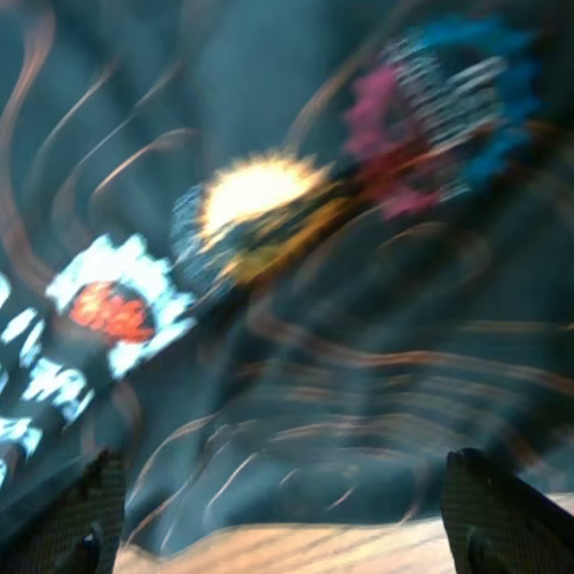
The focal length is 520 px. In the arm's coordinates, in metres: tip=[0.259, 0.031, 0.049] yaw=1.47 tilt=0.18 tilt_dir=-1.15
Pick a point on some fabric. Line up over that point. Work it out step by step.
Fabric: pixel (284, 246)
Going straight down, the gripper lands at: (315, 310)
Offset right in the picture ≈ -0.009 m
Offset up in the picture ≈ 0.019 m
Picture right, in the arm's axes = (cos(yaw), sin(yaw)) = (cos(1.47), sin(1.47)) = (0.101, 0.995)
Picture up, in the arm's axes = (-sin(yaw), cos(yaw)) = (-0.995, 0.101)
Move = offset right × picture right + offset up × picture up = -0.009 × (0.101, 0.995) + 0.019 × (-0.995, 0.101) = (-0.020, -0.007) m
Goal = tip + move = (0.259, 0.031) + (-0.020, -0.007) = (0.239, 0.024) m
Length of the move = √((-0.020)² + (-0.007)²) = 0.021 m
Already lined up (within 0.02 m)? 0.021 ≥ 0.02, so no
